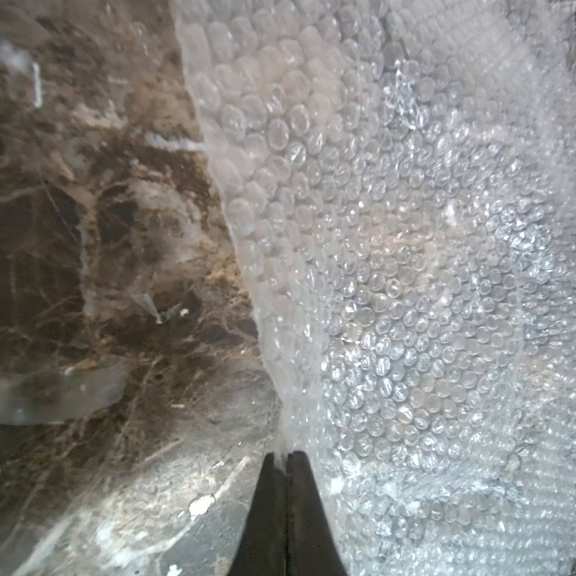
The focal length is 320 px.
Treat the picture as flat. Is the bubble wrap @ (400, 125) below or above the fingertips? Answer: above
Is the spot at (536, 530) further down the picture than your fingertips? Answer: yes
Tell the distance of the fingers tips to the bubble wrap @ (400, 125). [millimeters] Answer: 150
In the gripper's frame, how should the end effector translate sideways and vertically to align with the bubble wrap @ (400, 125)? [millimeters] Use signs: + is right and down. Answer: [57, -83]
